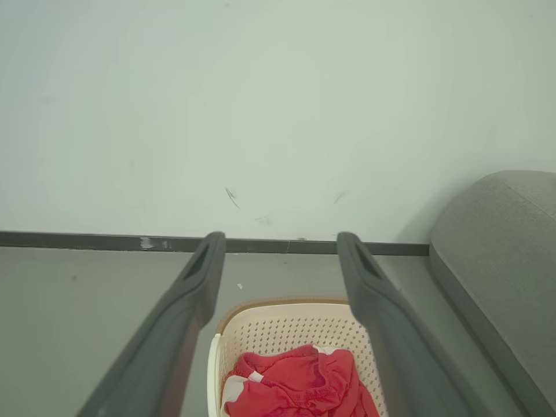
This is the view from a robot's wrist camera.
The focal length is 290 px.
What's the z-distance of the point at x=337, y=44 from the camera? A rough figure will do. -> 0.47 m
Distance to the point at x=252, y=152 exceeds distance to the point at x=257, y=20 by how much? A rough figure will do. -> 0.14 m
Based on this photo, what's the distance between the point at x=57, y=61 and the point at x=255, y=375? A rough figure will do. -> 0.60 m
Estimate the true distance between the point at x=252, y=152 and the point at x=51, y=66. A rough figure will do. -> 0.36 m
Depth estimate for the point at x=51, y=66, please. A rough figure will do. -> 0.44 m
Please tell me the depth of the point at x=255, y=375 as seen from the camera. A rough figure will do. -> 0.48 m
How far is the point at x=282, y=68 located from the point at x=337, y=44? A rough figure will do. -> 0.10 m
